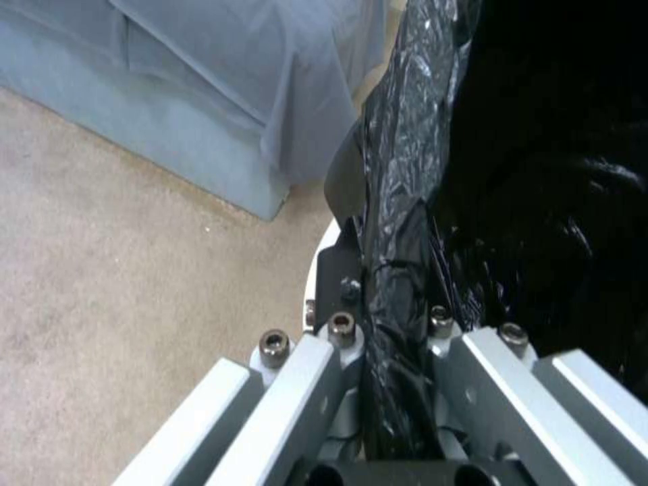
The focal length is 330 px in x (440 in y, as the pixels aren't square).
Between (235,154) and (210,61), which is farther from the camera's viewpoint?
(235,154)

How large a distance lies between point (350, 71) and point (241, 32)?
0.167 metres

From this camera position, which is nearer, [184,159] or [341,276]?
[341,276]

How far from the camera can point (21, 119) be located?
0.634 metres

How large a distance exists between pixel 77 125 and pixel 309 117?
1.674ft

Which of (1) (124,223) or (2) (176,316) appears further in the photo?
(1) (124,223)

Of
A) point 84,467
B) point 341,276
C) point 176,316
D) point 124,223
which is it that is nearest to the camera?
point 341,276

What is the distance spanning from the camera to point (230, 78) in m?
0.412

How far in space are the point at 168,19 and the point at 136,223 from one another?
27.1 cm

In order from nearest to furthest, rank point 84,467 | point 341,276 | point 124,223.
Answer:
point 341,276 < point 84,467 < point 124,223

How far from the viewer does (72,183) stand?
0.579m

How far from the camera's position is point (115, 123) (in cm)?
58.0

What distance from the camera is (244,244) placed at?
0.563 metres

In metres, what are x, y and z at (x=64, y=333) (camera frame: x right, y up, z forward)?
(-0.361, -0.089, 0.459)

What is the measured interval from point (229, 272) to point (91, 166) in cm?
31.5

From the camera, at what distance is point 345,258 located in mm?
135

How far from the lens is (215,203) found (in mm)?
595

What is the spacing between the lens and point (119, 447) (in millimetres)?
404

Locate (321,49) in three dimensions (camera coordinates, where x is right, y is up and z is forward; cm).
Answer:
(-0.2, 17.4, 38.7)

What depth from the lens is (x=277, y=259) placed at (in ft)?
1.833

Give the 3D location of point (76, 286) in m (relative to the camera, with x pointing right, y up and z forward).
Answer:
(-0.369, -0.043, 0.493)

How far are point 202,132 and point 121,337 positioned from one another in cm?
25.1

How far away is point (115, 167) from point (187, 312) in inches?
11.03
